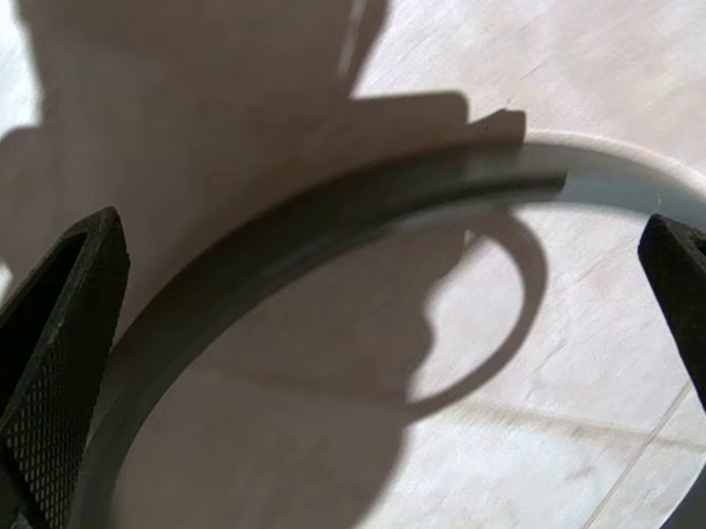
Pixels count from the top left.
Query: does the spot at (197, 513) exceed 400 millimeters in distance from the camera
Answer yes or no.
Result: no
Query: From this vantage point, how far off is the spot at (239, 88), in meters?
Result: 0.153 meters
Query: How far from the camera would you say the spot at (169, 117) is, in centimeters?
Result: 15.2 centimeters
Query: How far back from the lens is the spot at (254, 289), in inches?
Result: 6.7 inches
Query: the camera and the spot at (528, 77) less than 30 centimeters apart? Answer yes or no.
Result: yes
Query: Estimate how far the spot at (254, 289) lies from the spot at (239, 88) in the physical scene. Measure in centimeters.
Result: 4.9 centimeters
